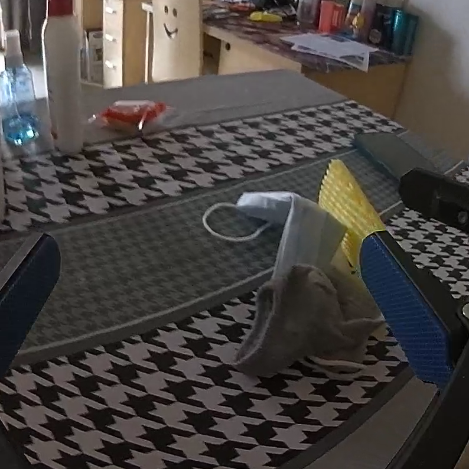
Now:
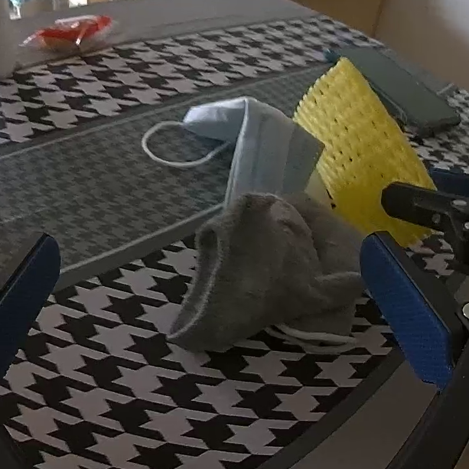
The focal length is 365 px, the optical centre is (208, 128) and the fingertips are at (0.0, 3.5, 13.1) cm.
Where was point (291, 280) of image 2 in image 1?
[321, 324]
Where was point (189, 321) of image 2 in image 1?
[249, 352]
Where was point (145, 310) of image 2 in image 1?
[211, 347]
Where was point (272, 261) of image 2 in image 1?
[309, 310]
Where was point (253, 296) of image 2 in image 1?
[295, 335]
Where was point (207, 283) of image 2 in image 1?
[264, 324]
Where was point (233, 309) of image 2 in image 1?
[281, 344]
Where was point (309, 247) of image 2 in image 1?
[334, 301]
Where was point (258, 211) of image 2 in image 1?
[300, 276]
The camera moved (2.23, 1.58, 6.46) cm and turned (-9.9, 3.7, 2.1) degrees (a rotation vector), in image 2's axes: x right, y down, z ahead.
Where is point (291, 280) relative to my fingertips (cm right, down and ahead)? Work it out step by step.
Same point in image 1: (321, 324)
Lens distortion: too large to triangulate
Depth by eye ≈ 13.1 cm
Right of the camera ≈ 3.2 cm
Down from the camera ≈ 5.9 cm
Offset = (right, down, depth) − fingertips = (3.2, 5.9, 13.1) − (0.0, 3.5, 13.1) = (3.2, 2.4, 0.0) cm
If I closed now, would that point be between the fingertips? no
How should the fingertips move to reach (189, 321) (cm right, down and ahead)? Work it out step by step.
Same point in image 1: (249, 352)
Lens distortion: too large to triangulate
Depth by eye ≈ 13.3 cm
Right of the camera ≈ -0.8 cm
Down from the camera ≈ 7.8 cm
Offset = (right, down, depth) − fingertips = (-0.8, 7.8, 13.3) − (0.0, 3.5, 13.1) = (-0.8, 4.3, 0.2) cm
If I closed now, would that point be between the fingertips? no
